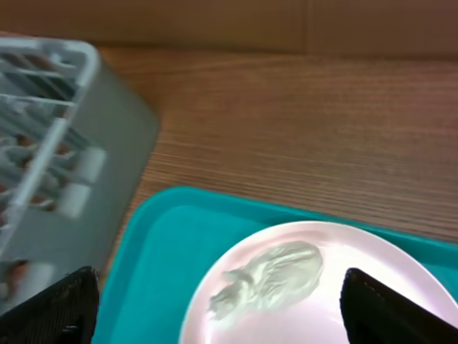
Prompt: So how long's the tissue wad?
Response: ~88 mm

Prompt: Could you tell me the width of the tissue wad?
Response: ~38 mm

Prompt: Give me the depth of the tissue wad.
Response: ~214 mm

